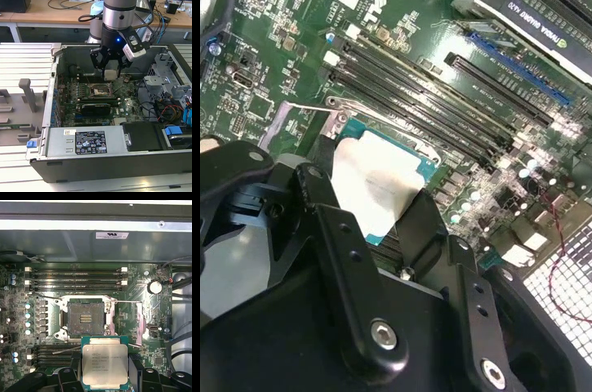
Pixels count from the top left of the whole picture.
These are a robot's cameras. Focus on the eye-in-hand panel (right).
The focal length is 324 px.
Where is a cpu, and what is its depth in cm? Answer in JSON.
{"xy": [371, 184], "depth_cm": 14.0}
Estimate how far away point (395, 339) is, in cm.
6.3
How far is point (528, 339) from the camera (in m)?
0.095
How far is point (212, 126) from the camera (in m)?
0.251
